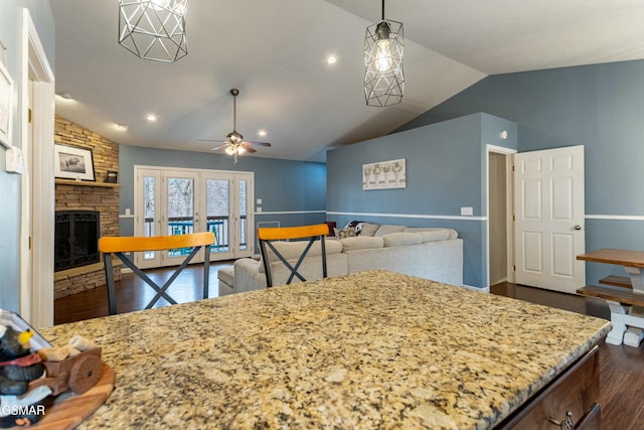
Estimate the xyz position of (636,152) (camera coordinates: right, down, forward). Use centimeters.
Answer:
(386, -77, 389)

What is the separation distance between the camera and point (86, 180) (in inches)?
197

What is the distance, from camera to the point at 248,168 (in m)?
7.36

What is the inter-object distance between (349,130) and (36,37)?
5334 millimetres

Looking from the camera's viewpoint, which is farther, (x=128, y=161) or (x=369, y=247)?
(x=128, y=161)

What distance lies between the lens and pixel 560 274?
4.35 m

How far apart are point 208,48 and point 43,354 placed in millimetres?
3848

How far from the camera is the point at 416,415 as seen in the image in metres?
0.49

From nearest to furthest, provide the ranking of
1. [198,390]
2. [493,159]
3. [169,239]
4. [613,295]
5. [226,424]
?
1. [226,424]
2. [198,390]
3. [169,239]
4. [613,295]
5. [493,159]

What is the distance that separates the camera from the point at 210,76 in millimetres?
4090

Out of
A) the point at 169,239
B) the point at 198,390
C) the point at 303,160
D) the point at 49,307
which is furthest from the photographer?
the point at 303,160

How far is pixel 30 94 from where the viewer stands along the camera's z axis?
2.03 metres

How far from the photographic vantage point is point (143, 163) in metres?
6.12

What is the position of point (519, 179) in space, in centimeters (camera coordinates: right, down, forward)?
(296, -53, 475)

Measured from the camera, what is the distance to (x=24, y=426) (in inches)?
17.1

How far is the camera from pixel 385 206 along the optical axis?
586 cm

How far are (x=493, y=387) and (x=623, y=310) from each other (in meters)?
3.24

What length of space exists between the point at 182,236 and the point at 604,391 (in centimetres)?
279

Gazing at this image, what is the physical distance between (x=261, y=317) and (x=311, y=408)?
45 centimetres

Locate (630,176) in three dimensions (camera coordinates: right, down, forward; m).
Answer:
(3.82, -0.47, 3.93)

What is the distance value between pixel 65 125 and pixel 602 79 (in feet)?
24.7

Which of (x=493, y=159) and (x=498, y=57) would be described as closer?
(x=498, y=57)

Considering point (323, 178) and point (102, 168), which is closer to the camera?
point (102, 168)
